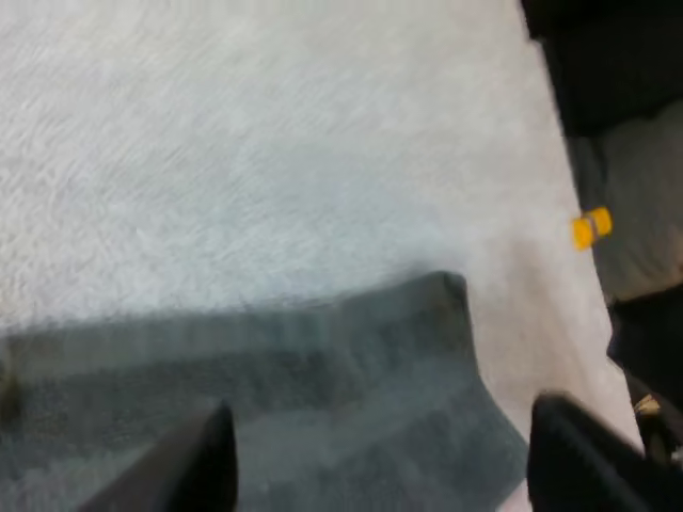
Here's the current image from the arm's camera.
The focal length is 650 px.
depth at the folded towel at (321, 364):
0.30 m
the point at (248, 276) depth:
0.28 m
measured depth of the point at (300, 265):
0.30 m
more distant: the point at (291, 372) or the point at (65, 286):
the point at (291, 372)
the point at (283, 436) depth (from camera):
0.27 m
